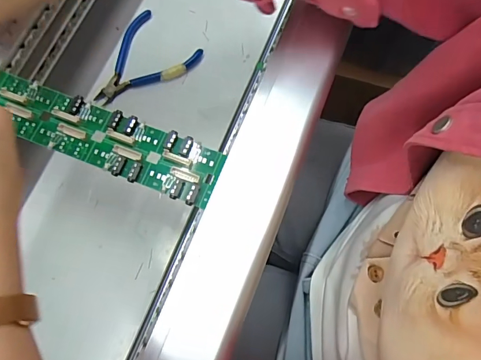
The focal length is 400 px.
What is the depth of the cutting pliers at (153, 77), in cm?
42.4
